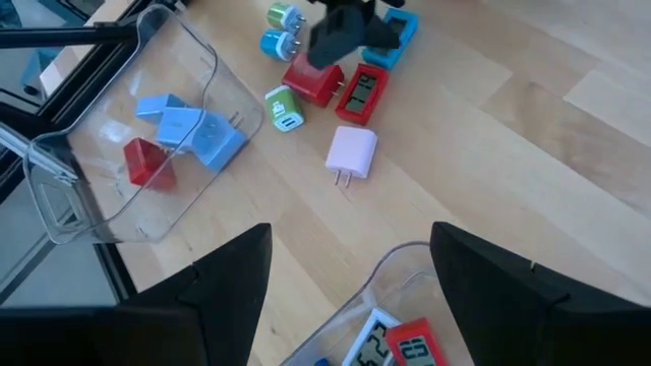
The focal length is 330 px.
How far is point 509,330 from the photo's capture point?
69 millimetres

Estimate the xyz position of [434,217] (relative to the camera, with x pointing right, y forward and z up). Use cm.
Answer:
(10.3, 30.6, -3.3)

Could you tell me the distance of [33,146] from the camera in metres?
0.49

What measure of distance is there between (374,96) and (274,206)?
0.16m

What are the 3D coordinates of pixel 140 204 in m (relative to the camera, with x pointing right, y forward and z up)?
(-0.197, 0.352, -0.025)

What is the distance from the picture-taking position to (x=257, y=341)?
1.101ft

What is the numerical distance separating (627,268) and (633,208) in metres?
0.05

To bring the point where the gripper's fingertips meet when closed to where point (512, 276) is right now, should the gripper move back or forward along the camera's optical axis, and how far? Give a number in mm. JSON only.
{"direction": "back", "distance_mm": 41}

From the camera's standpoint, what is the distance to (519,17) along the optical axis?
32.7 centimetres

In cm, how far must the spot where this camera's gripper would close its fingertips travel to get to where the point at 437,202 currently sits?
22.1

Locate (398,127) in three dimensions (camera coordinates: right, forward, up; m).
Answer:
(0.077, 0.343, 0.056)

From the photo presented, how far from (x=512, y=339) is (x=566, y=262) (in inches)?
9.73

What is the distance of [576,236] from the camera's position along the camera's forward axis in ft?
0.86

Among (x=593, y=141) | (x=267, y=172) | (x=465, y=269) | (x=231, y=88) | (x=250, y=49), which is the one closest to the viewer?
(x=465, y=269)

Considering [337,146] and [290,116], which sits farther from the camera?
[290,116]

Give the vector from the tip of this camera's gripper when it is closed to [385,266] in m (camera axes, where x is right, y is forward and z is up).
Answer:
(0.047, 0.201, -0.062)

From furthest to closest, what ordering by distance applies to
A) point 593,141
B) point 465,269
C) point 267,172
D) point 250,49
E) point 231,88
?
point 250,49, point 267,172, point 231,88, point 593,141, point 465,269

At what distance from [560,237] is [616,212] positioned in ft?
0.14

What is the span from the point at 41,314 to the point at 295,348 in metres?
0.32

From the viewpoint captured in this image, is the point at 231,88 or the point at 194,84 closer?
the point at 231,88

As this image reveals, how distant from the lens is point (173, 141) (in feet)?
1.24

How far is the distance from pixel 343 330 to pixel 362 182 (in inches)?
5.69

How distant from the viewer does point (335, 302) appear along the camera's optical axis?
1.043 feet

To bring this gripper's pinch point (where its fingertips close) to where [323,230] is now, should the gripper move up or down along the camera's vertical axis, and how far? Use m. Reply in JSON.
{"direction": "down", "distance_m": 0.032}

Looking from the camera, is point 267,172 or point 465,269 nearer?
point 465,269

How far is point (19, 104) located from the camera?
533 millimetres

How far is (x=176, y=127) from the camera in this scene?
1.251 feet
